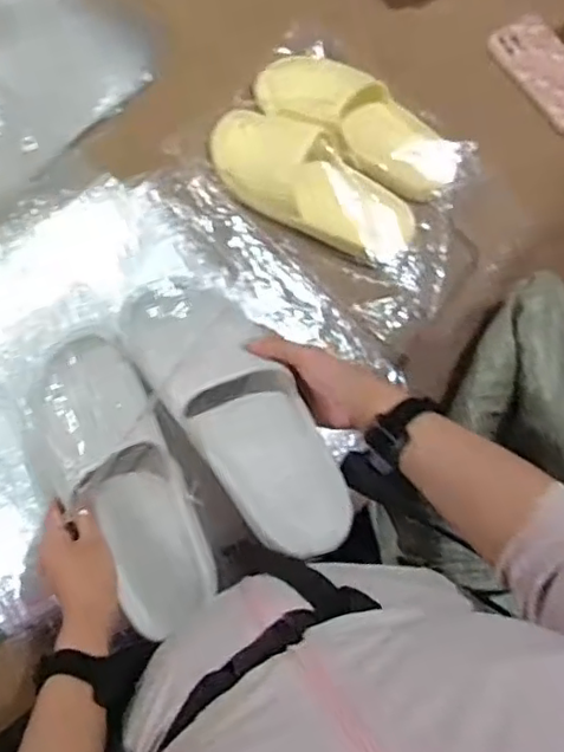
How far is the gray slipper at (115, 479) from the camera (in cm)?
61.4
